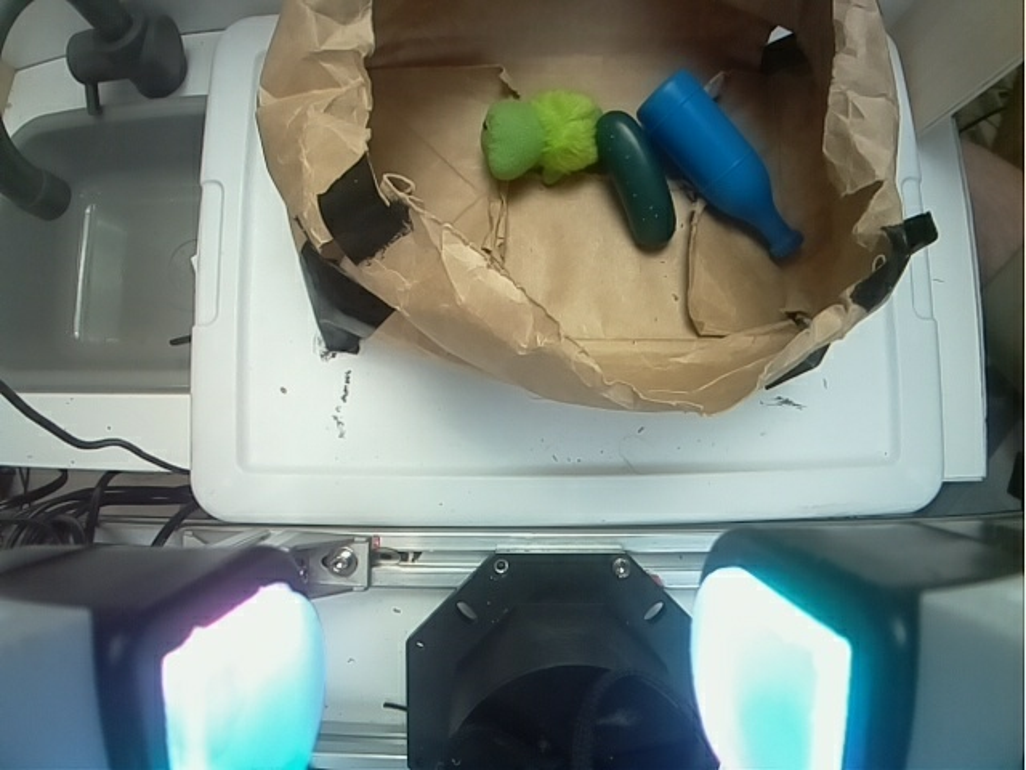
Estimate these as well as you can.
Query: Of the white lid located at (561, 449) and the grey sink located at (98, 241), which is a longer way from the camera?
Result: The grey sink.
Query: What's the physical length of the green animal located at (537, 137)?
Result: About 5.7 centimetres.
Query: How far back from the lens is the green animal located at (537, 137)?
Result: About 25.7 centimetres.
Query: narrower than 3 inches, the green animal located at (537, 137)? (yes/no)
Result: Yes.
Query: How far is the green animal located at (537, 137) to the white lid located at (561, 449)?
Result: About 15.8 centimetres.
